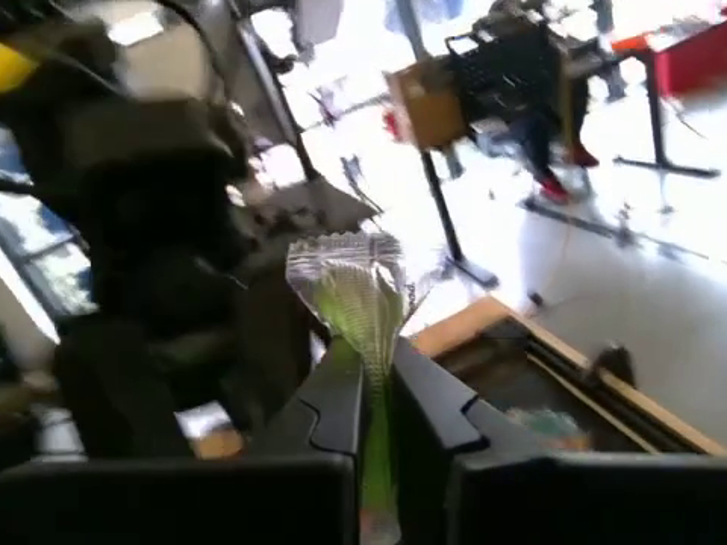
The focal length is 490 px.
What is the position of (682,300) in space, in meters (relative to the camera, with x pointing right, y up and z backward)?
(1.281, -0.114, -2.056)

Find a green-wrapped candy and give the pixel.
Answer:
(356, 300)

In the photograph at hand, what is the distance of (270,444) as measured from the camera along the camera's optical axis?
2.36 inches

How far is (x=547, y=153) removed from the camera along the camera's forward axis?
10.193 feet

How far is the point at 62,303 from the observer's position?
345.2 cm

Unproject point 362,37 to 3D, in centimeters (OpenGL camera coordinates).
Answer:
(-1.1, 172.8, -360.7)

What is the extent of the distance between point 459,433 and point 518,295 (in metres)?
2.52

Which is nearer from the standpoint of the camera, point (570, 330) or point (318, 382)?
point (318, 382)

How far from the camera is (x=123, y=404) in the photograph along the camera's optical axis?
5.59 inches

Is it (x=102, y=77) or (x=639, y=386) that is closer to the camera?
(x=102, y=77)

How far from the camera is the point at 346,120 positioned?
12.100 feet

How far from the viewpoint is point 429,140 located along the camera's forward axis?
234.0 cm

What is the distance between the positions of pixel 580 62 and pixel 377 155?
64.53 inches

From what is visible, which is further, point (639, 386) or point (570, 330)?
point (570, 330)

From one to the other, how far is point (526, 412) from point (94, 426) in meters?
0.56

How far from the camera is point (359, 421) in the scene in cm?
7.0

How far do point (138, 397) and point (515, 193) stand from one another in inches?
141.55

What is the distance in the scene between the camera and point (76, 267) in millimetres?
3418
